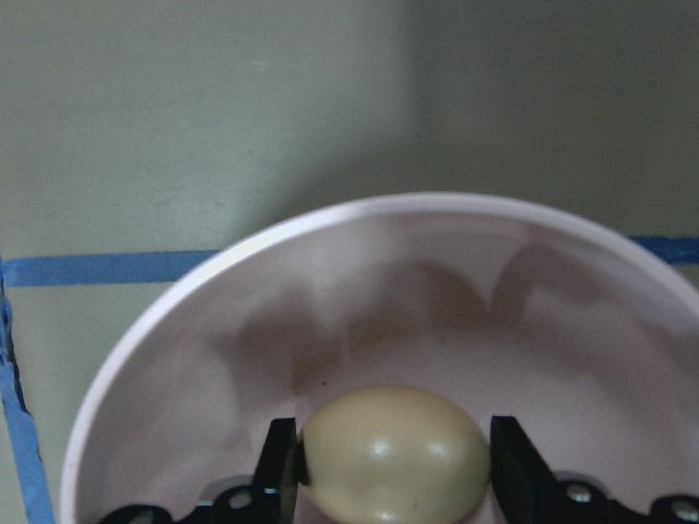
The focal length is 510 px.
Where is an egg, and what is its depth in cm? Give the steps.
Location: (394, 453)
Edges: (305, 454), (488, 454)
Size in pixels = 488 - 305 = 183 px
True size ~ 5.4 cm
Depth = focal length * true size / size in pixels = 510 * 5.4 / 183 = 15.0 cm
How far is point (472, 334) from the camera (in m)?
0.162
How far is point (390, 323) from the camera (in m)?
0.163
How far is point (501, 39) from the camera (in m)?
0.149
